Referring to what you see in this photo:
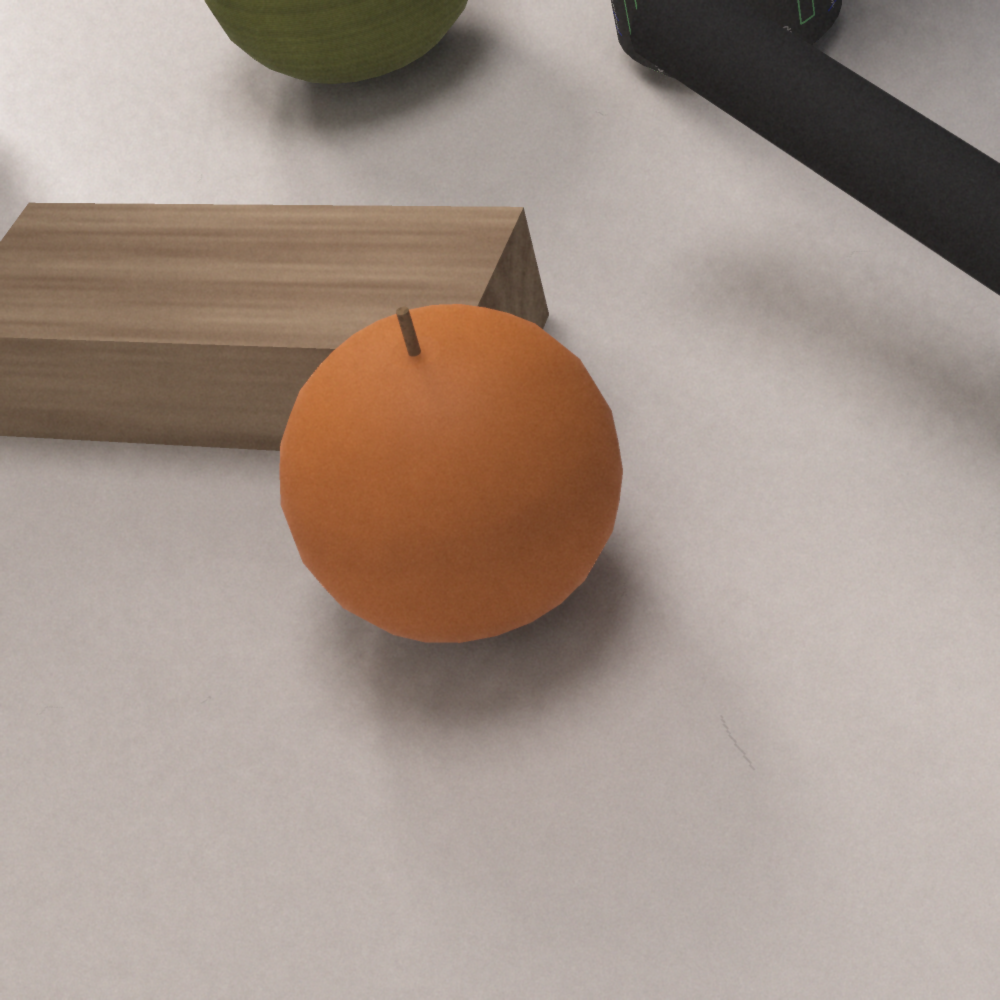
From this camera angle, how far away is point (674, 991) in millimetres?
355

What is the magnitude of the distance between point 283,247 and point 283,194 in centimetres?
8.0

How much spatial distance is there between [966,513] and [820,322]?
0.072 metres

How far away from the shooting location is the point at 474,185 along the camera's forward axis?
0.546 metres

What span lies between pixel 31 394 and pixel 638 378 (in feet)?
0.475

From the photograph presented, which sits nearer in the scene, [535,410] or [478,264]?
[535,410]

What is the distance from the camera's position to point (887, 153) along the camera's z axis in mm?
416

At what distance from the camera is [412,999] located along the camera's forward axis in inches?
14.35

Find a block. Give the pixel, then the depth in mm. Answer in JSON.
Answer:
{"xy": [223, 307], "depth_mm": 473}

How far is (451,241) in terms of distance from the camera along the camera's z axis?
47.4cm

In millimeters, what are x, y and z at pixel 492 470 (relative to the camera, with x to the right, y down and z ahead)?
(-1, -5, 383)

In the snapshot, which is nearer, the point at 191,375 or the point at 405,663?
the point at 405,663

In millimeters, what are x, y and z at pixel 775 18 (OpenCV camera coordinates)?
(72, -125, 540)

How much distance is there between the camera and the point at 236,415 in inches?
18.82

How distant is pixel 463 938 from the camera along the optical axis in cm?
37.2

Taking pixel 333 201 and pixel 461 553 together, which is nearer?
pixel 461 553

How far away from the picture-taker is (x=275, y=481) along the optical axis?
475 mm
